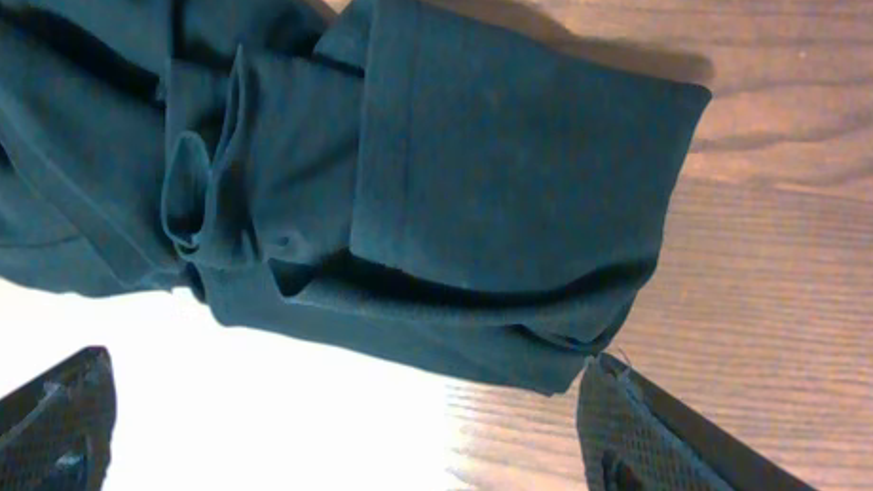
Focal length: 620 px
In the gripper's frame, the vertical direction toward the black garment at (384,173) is down.
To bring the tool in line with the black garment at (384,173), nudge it right.
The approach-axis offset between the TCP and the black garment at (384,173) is 0.157 metres.
